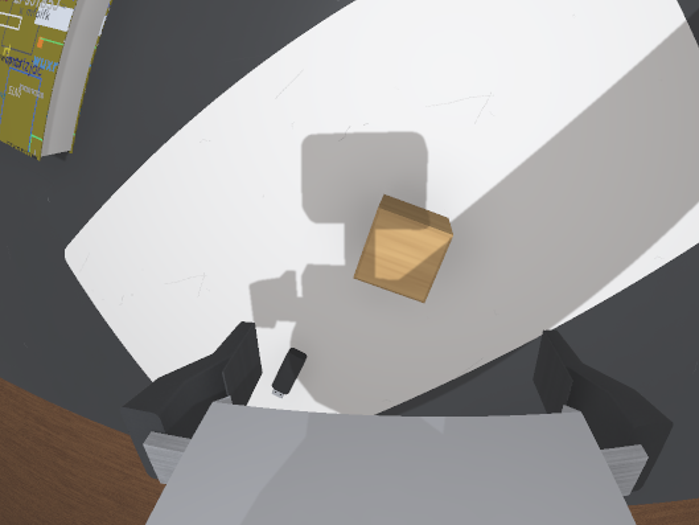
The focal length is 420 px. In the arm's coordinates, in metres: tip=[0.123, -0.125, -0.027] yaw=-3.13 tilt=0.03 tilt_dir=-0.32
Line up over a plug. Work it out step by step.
Plug: pixel (288, 372)
Going straight down, the gripper lands at: (404, 283)
Gap right in the picture: about -0.074 m
Gap up in the picture: about -0.078 m
Picture right, in the arm's axes = (cos(yaw), sin(yaw)) = (cos(-3.13), sin(-3.13)) = (-1.000, -0.012)
Picture up, in the arm's axes = (-sin(yaw), cos(yaw)) = (0.012, -1.000)
Move = gap right * picture right + gap up * picture up = -0.074 * (-1.000, -0.012) + (-0.078) * (0.012, -1.000) = (0.073, 0.079) m
Target = tip + move = (0.123, -0.125) + (0.073, 0.079) = (0.196, -0.046) m
Length of the move = sqrt(0.073^2 + 0.079^2) = 0.108 m
Already lined up (within 0.02 m)? 0.108 >= 0.02, so no
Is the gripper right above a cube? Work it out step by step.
Cube: pixel (404, 249)
Going straight down, the gripper lands at: (404, 283)
Gap right in the picture: about -0.001 m
Gap up in the picture: about 0.017 m
Picture right, in the arm's axes = (cos(yaw), sin(yaw)) = (cos(-3.13), sin(-3.13)) = (-1.000, -0.012)
Picture up, in the arm's axes = (-sin(yaw), cos(yaw)) = (0.012, -1.000)
Move = gap right * picture right + gap up * picture up = -0.001 * (-1.000, -0.012) + 0.017 * (0.012, -1.000) = (0.001, -0.017) m
Target = tip + move = (0.123, -0.125) + (0.001, -0.017) = (0.124, -0.142) m
Length of the move = sqrt(0.001^2 + (-0.017)^2) = 0.017 m
Lined up (within 0.02 m)? 0.017 < 0.02, so yes
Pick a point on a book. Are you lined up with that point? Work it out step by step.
Book: pixel (41, 40)
Going straight down, the gripper lands at: (404, 283)
Gap right in the picture: about -0.226 m
Gap up in the picture: about 0.144 m
Picture right, in the arm's axes = (cos(yaw), sin(yaw)) = (cos(-3.13), sin(-3.13)) = (-1.000, -0.012)
Picture up, in the arm's axes = (-sin(yaw), cos(yaw)) = (0.012, -1.000)
Move = gap right * picture right + gap up * picture up = -0.226 * (-1.000, -0.012) + 0.144 * (0.012, -1.000) = (0.228, -0.141) m
Target = tip + move = (0.123, -0.125) + (0.228, -0.141) = (0.351, -0.266) m
Length of the move = sqrt(0.228^2 + (-0.141)^2) = 0.268 m
Lined up (within 0.02 m)? 0.268 >= 0.02, so no
